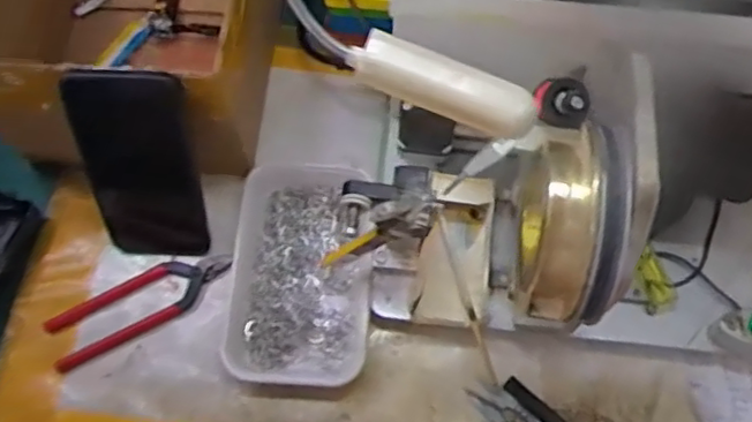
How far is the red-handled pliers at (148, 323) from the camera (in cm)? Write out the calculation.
Edges: (57, 370), (231, 257)
Actual size parallel to the image plane ≈ 16.1 cm
Apparent size = sqrt((231 - 57)^2 + (370 - 257)^2) = 207 px
Focal length ≈ 710 px
Distance = focal length * actual size / apparent size = 710 * 16.1 / 207 = 55.2 cm
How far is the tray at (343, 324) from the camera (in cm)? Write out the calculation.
Edges: (307, 165), (291, 384)
Actual size parallel to the image plane ≈ 17.2 cm
Apparent size = sqrt((307 - 291)^2 + (384 - 165)^2) = 220 px
Distance = focal length * actual size / apparent size = 710 * 17.2 / 220 = 55.5 cm
